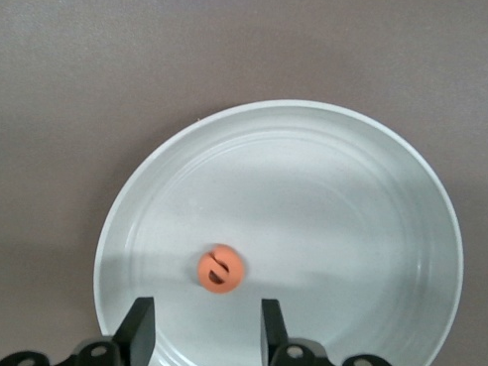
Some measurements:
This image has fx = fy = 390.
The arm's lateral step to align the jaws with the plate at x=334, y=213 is 3 inches to the right.
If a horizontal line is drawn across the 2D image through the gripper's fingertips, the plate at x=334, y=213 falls above it.
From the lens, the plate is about 9 inches away.
